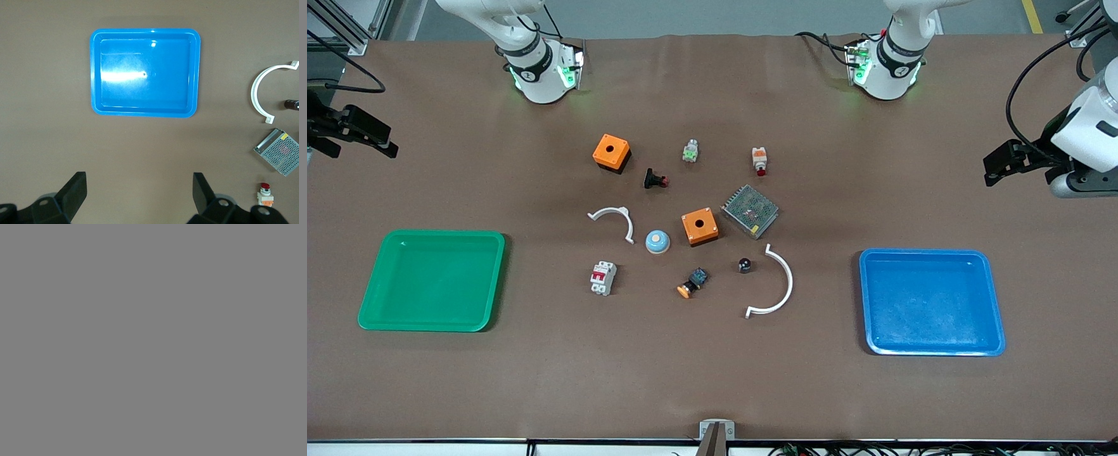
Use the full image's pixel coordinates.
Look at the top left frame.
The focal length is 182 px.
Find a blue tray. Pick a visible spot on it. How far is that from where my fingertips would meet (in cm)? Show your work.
Where the fingertips would meet: at (139, 182), depth ≈ 16.4 cm
Blue tray: at (144, 32), depth ≈ 53.6 cm
Ahead = object depth - fingertip depth = 53.6 - 16.4 = 37.2 cm
Right of the fingertips ≈ -0.7 cm
Down from the fingertips ≈ -30.6 cm
Total distance = √(ahead² + right² + down²) = √(37.2² + (-0.7)² + (-30.6)²) = 48.2 cm
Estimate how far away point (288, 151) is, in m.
0.548
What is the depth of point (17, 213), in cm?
10.1
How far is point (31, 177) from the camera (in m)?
0.663
